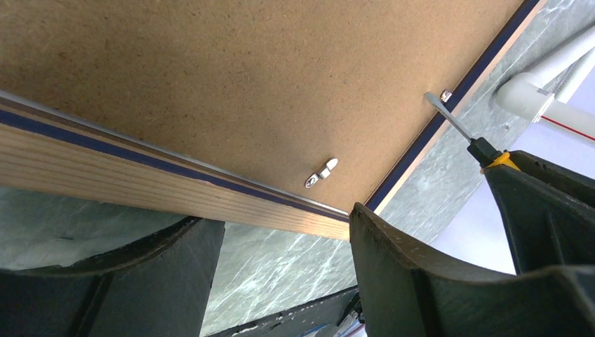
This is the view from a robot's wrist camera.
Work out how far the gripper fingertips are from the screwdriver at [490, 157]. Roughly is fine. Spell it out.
Five inches.
